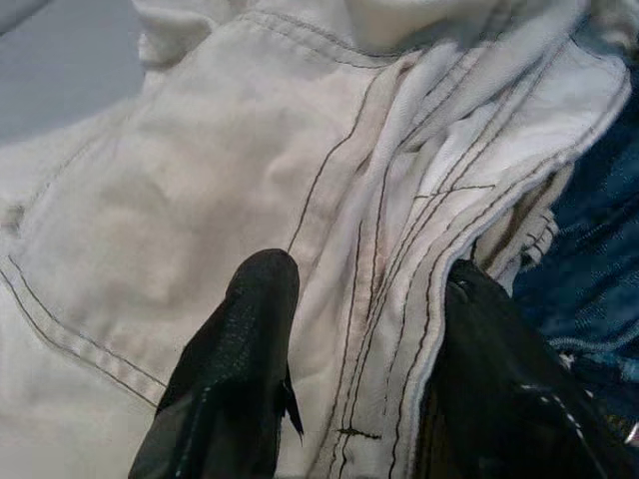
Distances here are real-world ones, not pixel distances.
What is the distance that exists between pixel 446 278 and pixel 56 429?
5.12 inches

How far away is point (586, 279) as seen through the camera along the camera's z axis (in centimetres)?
12.3

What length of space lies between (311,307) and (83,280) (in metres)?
0.08

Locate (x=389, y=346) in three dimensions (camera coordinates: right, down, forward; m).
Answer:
(0.014, 0.021, 0.083)

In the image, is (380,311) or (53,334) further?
(53,334)

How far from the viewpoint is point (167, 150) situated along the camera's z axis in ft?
0.47

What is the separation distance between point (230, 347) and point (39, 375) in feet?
0.36

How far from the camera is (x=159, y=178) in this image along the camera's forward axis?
14.2 cm

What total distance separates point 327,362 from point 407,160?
0.07 meters

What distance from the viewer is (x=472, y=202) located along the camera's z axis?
0.11 m

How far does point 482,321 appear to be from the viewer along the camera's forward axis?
0.07m

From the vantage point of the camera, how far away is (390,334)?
8.4 cm

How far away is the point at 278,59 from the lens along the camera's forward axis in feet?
0.52

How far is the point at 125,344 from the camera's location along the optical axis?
13.2cm

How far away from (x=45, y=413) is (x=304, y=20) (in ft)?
0.56

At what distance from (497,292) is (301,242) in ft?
0.23

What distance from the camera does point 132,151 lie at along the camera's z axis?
0.15 metres

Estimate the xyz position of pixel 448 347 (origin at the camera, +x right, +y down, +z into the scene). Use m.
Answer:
(0.022, 0.019, 0.071)

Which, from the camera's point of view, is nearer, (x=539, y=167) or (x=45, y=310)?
(x=539, y=167)

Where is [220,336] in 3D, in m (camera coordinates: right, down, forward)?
(-0.017, 0.016, 0.067)

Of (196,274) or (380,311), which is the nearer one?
(380,311)
